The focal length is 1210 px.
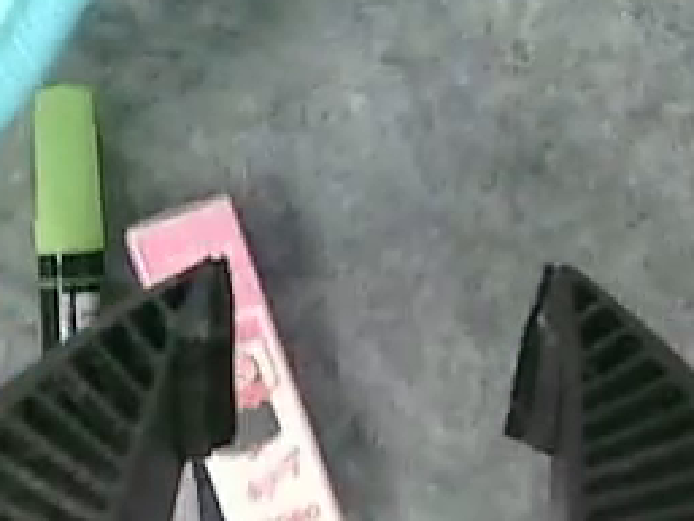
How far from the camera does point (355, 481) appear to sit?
7.86 inches

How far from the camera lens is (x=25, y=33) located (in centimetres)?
12.5

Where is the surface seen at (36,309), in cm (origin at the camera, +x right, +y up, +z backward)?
(-4.9, -0.8, -19.4)

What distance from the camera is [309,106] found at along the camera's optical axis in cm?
19.5

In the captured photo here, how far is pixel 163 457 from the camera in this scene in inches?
4.45

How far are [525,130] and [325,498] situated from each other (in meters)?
0.066

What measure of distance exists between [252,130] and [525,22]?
4.8 cm

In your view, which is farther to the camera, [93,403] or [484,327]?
[484,327]

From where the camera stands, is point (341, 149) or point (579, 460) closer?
point (579, 460)

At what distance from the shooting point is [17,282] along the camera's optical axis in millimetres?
194

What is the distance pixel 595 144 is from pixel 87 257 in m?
0.083

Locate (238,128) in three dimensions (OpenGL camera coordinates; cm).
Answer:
(-1.7, 2.1, -19.5)

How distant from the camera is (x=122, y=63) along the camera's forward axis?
7.58 inches

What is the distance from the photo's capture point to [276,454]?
0.182 m

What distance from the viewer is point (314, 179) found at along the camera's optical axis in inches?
7.71

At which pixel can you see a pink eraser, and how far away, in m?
[284, 471], 0.183 m

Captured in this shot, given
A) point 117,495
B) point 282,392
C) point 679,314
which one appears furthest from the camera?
point 679,314

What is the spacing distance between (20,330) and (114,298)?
1.5 cm
